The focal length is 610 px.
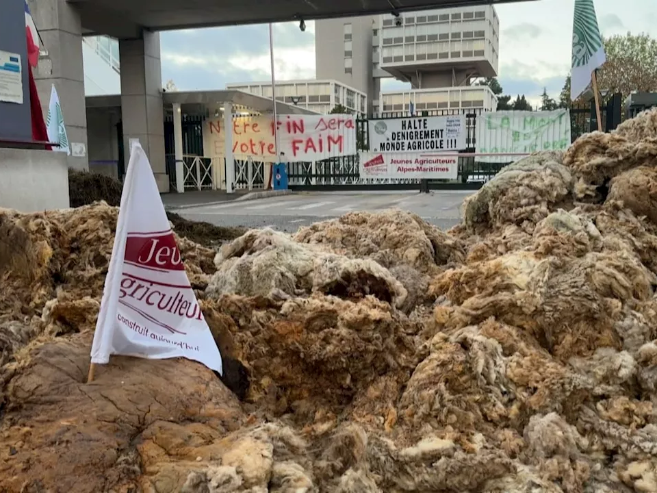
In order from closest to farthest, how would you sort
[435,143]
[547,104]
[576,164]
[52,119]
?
1. [576,164]
2. [52,119]
3. [435,143]
4. [547,104]

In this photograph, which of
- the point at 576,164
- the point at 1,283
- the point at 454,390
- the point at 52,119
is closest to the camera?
the point at 454,390

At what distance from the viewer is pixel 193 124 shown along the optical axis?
67.1 ft

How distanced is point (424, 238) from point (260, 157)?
49.9 ft

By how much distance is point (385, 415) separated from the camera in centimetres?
214

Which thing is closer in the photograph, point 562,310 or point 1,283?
point 562,310

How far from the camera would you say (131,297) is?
2.17m

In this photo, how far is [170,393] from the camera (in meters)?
2.06

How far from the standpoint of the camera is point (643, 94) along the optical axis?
1717cm

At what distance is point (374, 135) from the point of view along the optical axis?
16.0 m

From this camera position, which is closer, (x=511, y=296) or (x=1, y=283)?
(x=511, y=296)

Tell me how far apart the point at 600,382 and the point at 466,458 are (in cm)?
66

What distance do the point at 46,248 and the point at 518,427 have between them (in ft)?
7.41

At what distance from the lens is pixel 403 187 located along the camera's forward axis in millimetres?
16411

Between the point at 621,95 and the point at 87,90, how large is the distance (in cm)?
1904

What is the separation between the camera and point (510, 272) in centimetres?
260

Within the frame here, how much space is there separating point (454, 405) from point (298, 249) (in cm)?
122

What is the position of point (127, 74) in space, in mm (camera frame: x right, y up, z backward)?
(-5614, 4805, -17308)

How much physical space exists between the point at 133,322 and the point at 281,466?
0.75 meters

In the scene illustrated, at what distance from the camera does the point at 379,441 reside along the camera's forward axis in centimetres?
197

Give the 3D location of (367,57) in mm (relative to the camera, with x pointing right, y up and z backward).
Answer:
(4389, 20924, -67047)

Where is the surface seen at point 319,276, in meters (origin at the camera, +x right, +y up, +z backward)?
(-0.04, -0.14, -2.78)

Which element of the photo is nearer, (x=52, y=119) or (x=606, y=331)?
(x=606, y=331)
